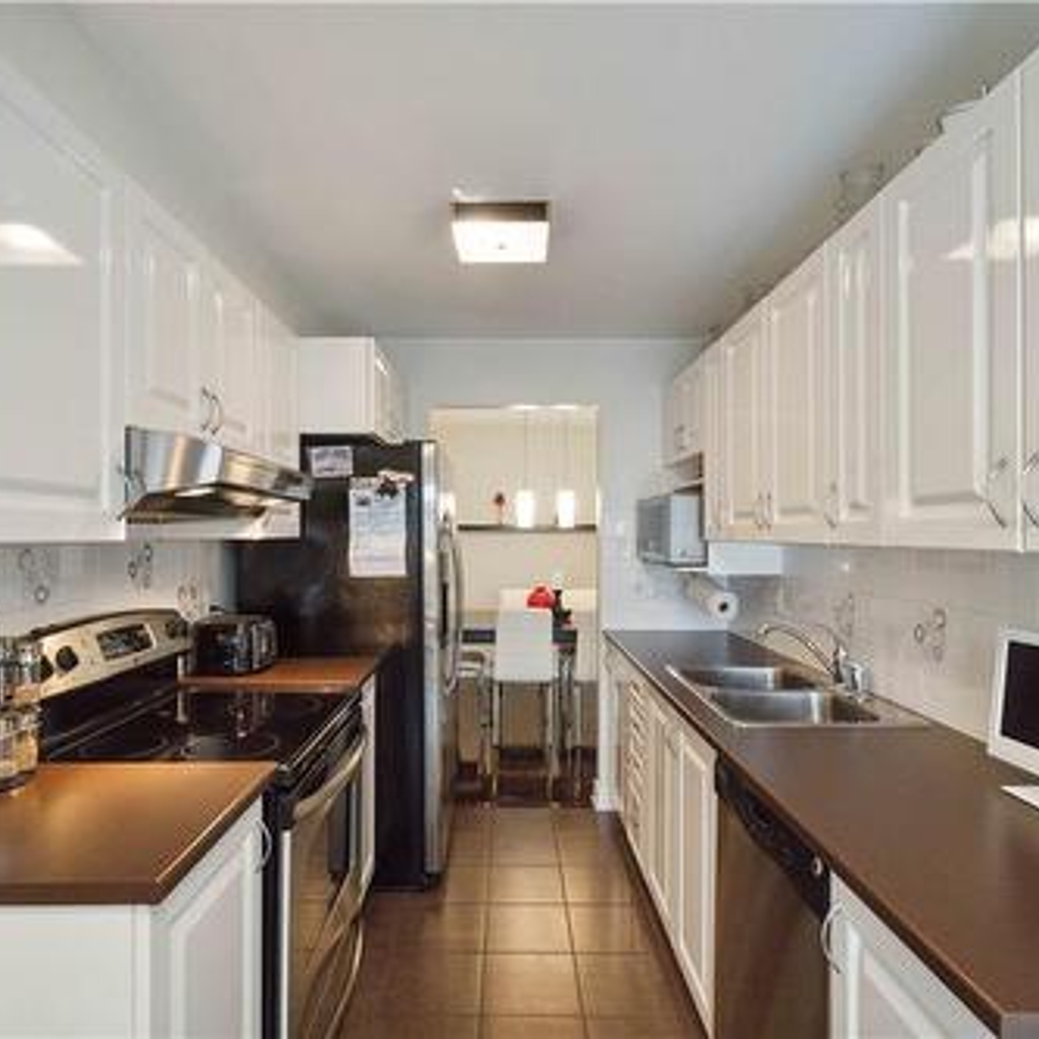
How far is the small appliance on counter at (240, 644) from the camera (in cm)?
257.2
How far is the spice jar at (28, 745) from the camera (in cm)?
152.1
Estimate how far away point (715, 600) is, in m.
3.635
